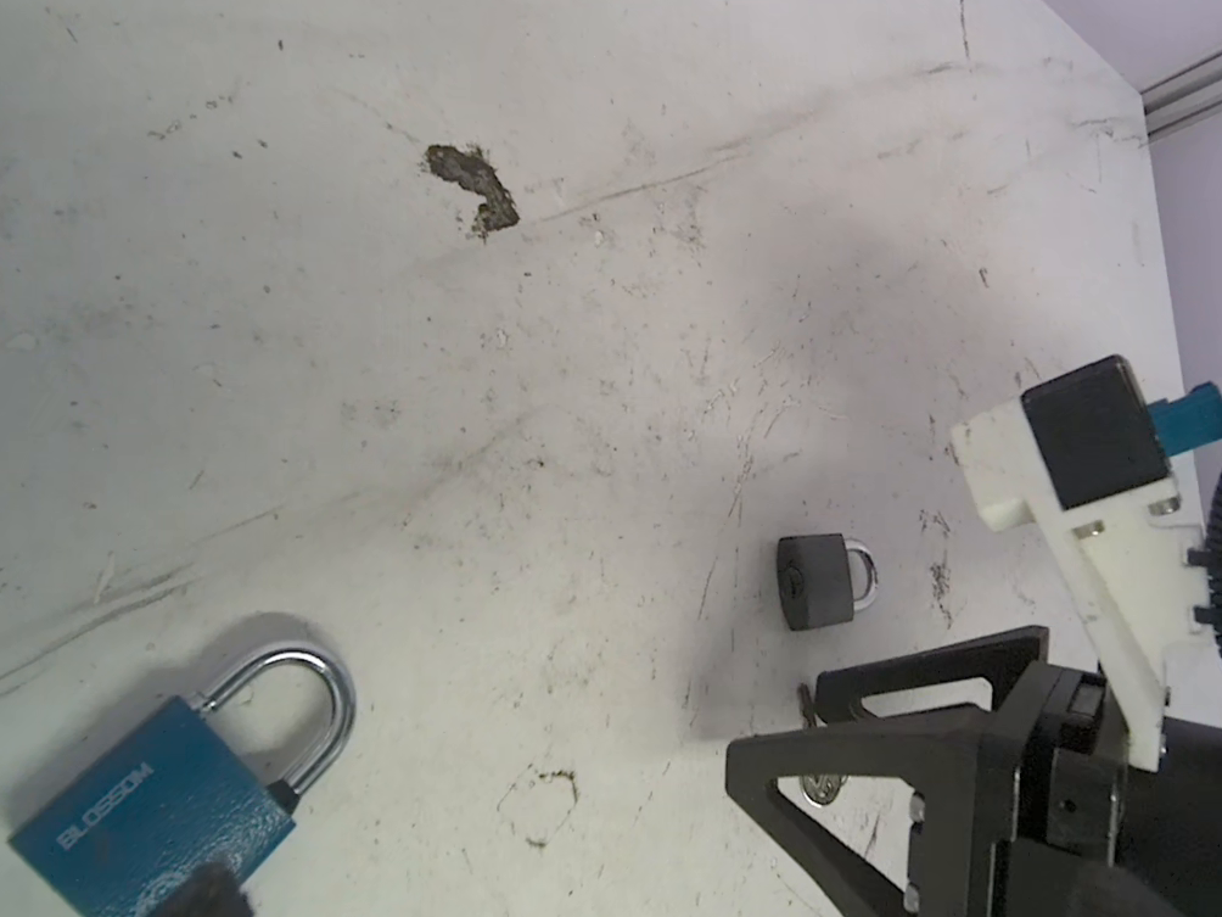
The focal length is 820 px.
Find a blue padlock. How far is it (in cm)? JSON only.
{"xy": [168, 809], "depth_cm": 16.3}
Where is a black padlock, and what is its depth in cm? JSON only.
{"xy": [808, 560], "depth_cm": 29.9}
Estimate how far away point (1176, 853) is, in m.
0.189
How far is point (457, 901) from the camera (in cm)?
20.9
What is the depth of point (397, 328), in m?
0.225
